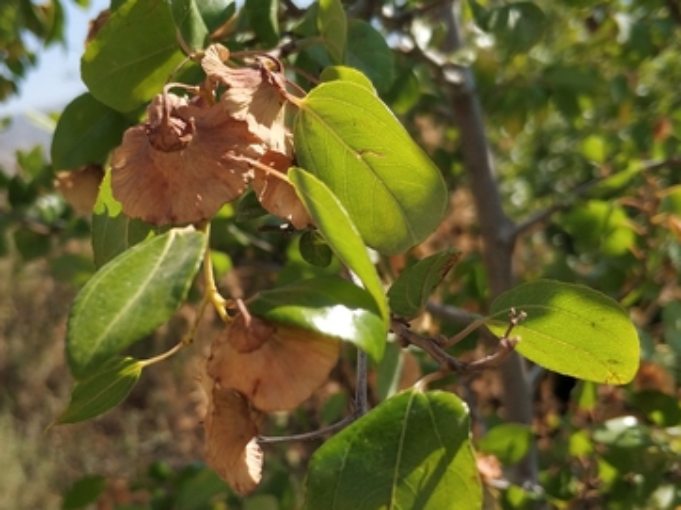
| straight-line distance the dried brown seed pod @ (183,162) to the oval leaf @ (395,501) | 2.5 inches |
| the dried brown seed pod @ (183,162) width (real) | 1.0 inches |
